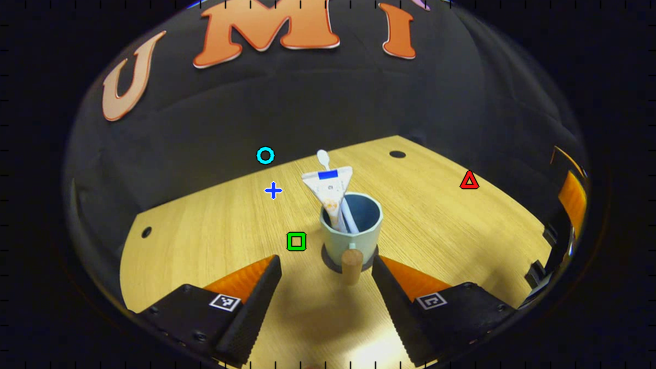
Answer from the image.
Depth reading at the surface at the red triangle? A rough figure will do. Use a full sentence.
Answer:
Seen from the camera, the surface at the red triangle lies at a depth of 40 cm.
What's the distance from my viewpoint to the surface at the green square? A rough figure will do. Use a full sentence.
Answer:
The photo places the surface at the green square at a depth of 32 cm.
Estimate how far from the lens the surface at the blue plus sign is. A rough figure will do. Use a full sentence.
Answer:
In camera coordinates, the surface at the blue plus sign has a depth of 46 cm.
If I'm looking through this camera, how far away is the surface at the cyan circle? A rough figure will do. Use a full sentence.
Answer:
The scene depth at the surface at the cyan circle is 48 cm.
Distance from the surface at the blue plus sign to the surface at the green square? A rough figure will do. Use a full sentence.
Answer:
Going straight from the surface at the green square to the surface at the blue plus sign covers 20 cm.
